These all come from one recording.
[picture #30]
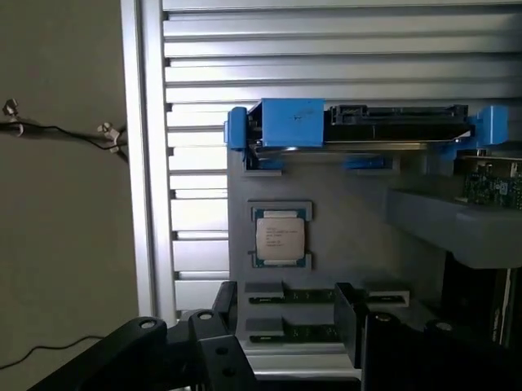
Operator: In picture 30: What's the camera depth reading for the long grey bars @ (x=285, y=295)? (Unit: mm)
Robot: 281mm
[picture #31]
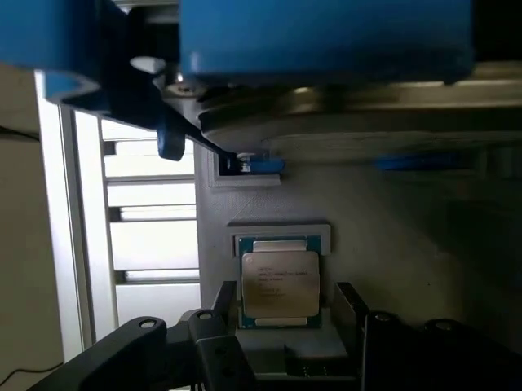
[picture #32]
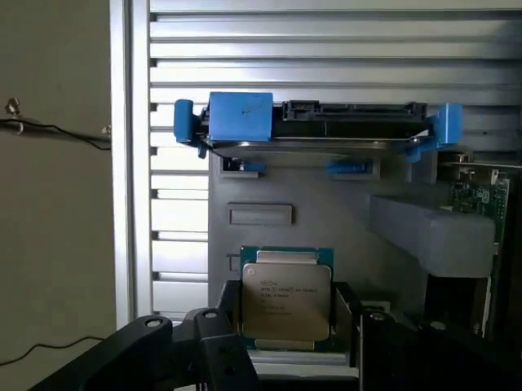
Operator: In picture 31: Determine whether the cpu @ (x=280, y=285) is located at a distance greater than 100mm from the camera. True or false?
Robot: true
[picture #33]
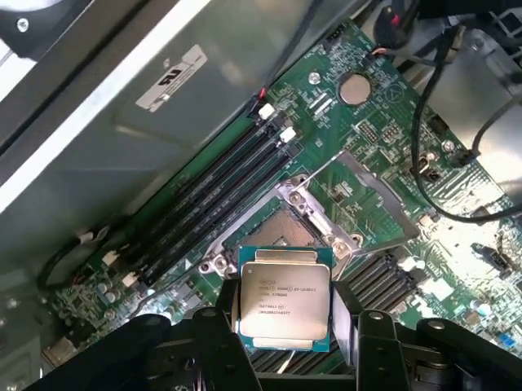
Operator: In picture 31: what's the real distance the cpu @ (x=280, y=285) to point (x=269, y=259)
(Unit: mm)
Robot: 15mm
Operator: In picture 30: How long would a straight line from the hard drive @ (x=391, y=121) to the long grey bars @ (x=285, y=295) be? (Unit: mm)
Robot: 190mm
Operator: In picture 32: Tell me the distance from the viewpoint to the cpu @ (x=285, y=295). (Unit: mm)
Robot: 143mm
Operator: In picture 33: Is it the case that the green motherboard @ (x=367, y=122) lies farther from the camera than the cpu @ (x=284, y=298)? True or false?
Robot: true
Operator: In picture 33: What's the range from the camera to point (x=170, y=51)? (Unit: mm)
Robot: 102mm
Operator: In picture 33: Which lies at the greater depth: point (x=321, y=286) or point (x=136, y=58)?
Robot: point (x=321, y=286)
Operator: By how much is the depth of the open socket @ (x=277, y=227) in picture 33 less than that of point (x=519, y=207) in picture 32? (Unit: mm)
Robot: 39mm
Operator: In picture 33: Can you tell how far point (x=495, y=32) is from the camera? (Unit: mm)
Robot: 210mm
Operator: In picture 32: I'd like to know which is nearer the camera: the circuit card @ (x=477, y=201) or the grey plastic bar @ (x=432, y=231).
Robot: the grey plastic bar
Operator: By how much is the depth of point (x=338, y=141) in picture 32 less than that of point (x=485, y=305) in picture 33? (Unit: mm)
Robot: 85mm
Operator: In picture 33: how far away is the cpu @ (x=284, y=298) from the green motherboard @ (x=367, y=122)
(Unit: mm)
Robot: 142mm
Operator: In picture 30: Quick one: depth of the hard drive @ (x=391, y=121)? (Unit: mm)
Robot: 137mm
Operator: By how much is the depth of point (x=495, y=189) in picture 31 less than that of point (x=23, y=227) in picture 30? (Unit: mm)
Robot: 946mm
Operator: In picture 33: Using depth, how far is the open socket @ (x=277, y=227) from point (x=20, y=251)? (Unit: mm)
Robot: 146mm
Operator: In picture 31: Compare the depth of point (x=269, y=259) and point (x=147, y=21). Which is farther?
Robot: point (x=269, y=259)
